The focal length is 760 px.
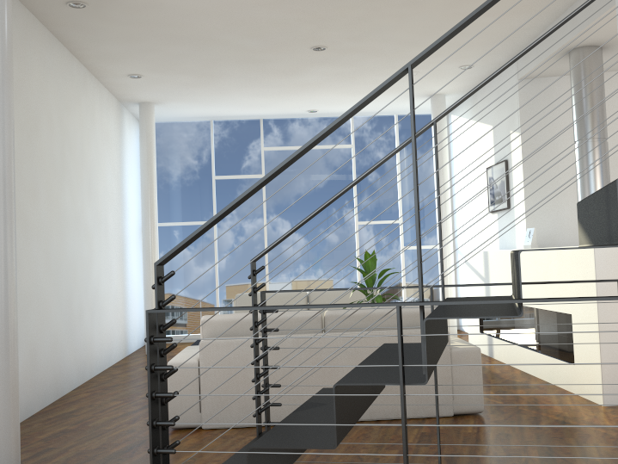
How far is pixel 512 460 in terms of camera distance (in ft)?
9.93

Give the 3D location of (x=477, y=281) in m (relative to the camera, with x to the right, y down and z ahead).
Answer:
(1.41, 0.42, 6.36)

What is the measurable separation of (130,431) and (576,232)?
3.76m

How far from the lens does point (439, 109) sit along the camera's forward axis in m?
7.45

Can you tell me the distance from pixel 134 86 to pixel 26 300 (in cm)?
281

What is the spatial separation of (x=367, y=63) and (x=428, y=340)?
14.6 feet

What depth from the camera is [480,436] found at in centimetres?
346

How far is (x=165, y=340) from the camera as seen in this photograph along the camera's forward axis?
2.08 m

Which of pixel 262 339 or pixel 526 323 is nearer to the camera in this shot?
pixel 262 339

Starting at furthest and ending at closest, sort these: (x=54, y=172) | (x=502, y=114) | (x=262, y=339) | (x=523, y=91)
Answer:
(x=502, y=114) → (x=523, y=91) → (x=54, y=172) → (x=262, y=339)

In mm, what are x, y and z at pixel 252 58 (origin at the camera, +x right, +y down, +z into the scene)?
(-439, -1345, 5883)

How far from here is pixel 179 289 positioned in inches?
328

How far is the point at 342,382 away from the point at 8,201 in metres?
1.89

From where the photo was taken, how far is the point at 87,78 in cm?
603

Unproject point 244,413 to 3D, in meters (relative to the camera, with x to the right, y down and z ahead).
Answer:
(-0.32, 0.91, 3.85)

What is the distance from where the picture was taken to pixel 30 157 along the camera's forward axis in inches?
180

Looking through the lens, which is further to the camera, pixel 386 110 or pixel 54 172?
pixel 386 110

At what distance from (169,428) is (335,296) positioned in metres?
2.89

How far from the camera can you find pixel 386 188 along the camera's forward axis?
8465mm

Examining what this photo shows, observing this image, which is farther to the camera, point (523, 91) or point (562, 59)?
point (523, 91)

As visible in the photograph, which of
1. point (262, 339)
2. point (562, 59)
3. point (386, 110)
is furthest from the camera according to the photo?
point (386, 110)

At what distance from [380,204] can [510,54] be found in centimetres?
277

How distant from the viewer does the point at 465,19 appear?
6.42 feet
